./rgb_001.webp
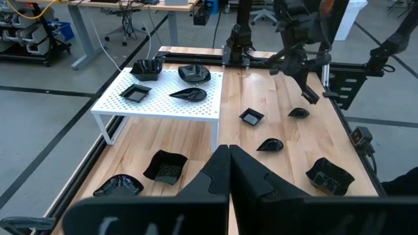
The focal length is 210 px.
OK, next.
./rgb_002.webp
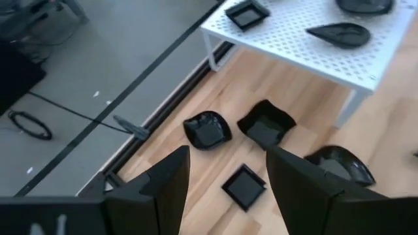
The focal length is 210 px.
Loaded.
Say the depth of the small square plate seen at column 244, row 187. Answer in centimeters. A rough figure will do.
38cm

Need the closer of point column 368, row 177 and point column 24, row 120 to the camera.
Point column 368, row 177

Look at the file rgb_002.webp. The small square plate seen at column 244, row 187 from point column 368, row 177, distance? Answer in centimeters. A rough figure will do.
20cm

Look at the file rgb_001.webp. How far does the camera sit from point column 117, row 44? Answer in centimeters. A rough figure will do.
309cm

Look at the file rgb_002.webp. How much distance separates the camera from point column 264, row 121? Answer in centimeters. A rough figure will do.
43cm

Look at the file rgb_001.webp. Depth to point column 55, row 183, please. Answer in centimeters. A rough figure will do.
143cm

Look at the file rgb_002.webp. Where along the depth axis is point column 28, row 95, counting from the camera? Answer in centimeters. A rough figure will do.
183cm

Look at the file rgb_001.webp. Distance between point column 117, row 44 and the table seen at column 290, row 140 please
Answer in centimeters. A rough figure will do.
316cm

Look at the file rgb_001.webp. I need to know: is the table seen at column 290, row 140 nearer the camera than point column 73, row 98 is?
Yes

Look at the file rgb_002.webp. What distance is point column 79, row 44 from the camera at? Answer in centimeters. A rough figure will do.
206cm

